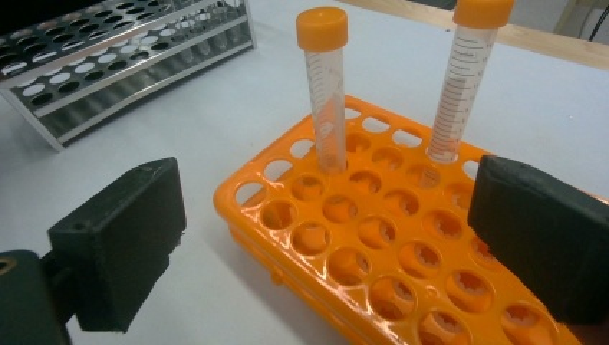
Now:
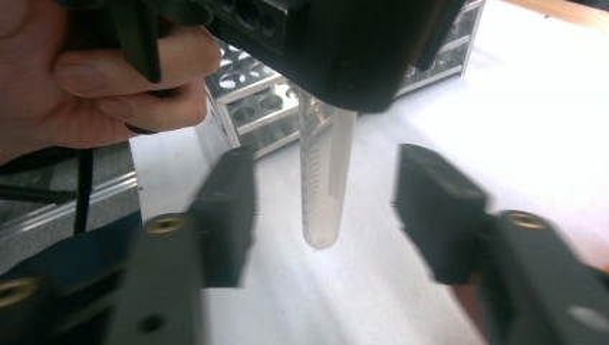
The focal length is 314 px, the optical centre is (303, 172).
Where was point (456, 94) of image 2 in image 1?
[248, 62]
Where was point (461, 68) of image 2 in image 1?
[252, 42]
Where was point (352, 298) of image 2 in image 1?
hidden
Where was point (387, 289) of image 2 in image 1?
hidden
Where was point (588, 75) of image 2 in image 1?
hidden
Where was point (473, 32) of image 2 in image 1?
[247, 11]
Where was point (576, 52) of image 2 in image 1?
hidden
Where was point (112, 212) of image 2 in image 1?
out of view
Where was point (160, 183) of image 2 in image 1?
out of view
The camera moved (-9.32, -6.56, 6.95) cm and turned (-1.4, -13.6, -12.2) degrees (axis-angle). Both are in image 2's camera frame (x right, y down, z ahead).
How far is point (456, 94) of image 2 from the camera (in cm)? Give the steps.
In image 1: (248, 62)
Lens distortion: small
With the camera's turn undone = (248, 62) rotated by (1.4, 13.6, 12.2) degrees = (348, 53)
Parallax in x = 348 - 456 = -108 px
Pixels from centre = 348 - 303 = 45 px
Depth = (focal length · move right - pixels from centre · move ahead) / parallax = (314 · (-9.32) - 45 · 6.95) / (-108) = (-2926.48 - 312.75) / (-108) = -3239.23 / (-108) = 30.0 cm
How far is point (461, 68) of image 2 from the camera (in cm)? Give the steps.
In image 1: (252, 42)
Lens distortion: small
With the camera's turn undone = (252, 42) rotated by (1.4, 13.6, 12.2) degrees = (356, 33)
Parallax in x = 356 - 461 = -105 px
Pixels from centre = 356 - 303 = 53 px
Depth = (focal length · move right - pixels from centre · move ahead) / parallax = (314 · (-9.32) - 53 · 6.95) / (-105) = (-2926.48 - 368.35) / (-105) = -3294.83 / (-105) = 31.4 cm
